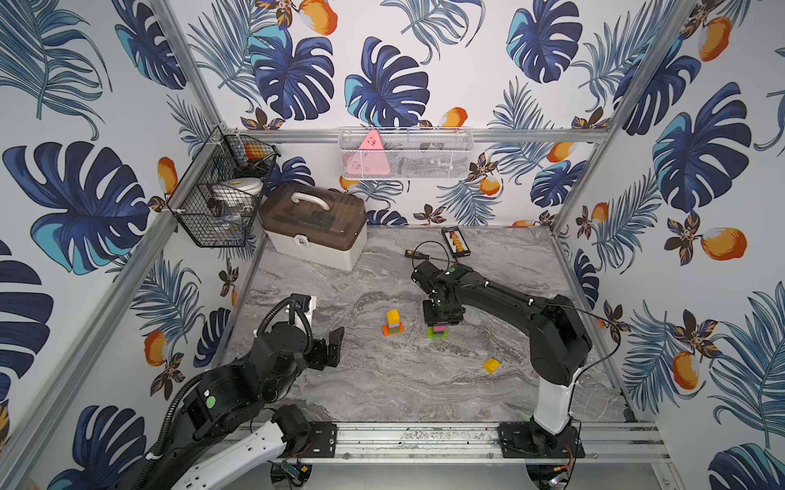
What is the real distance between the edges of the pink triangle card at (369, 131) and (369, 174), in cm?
12.6
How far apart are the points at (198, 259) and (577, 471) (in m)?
1.05
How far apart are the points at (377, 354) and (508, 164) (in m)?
0.76
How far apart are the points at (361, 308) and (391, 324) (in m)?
0.15
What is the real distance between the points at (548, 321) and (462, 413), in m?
0.44
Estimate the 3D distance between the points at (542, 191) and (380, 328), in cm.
77.7
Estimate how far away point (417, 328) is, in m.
0.95
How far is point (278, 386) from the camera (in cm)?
48.0
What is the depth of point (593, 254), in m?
1.05
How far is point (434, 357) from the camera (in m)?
0.90
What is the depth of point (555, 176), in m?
1.08
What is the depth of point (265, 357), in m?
0.43
